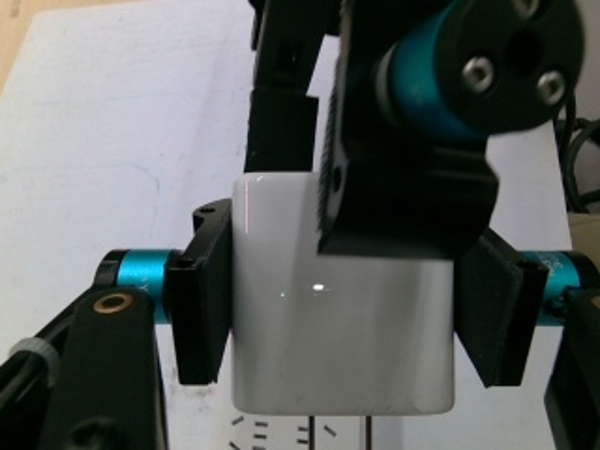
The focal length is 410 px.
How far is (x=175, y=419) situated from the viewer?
0.27 m

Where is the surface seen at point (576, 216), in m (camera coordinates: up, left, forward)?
(0.009, -0.287, 0.419)

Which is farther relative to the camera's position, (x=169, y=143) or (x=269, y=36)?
(x=169, y=143)

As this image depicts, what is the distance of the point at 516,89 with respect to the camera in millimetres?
60

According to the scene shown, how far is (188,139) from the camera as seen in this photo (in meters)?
0.34

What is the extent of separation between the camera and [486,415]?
0.24 metres

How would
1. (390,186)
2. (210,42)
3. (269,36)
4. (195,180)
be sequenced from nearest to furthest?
(390,186)
(269,36)
(195,180)
(210,42)

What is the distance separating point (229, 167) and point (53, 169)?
166mm

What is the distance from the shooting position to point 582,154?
0.92m

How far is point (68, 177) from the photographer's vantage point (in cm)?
35.4

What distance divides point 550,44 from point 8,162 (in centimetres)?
43.9

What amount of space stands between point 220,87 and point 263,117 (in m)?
0.24

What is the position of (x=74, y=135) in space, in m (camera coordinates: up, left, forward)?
(0.081, 0.206, 0.369)

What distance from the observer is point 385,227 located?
77 millimetres

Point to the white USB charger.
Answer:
[338,319]

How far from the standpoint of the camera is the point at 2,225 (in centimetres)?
34.9

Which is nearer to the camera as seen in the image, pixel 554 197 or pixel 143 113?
pixel 554 197

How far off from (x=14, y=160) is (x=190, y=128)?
0.17 meters
